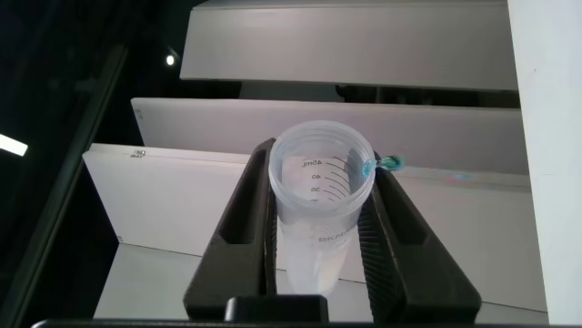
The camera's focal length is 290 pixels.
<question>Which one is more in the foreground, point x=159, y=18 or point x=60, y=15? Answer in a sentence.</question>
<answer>Point x=60, y=15 is nearer the lens.</answer>
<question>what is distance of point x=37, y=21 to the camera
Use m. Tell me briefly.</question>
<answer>Approximately 2.20 m.</answer>
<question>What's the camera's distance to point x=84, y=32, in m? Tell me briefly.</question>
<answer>2.48 m, roughly.</answer>
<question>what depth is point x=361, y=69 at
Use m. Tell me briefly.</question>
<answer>Depth: 1.38 m.</answer>
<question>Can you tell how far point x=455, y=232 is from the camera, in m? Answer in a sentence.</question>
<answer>I'd say 0.79 m.</answer>
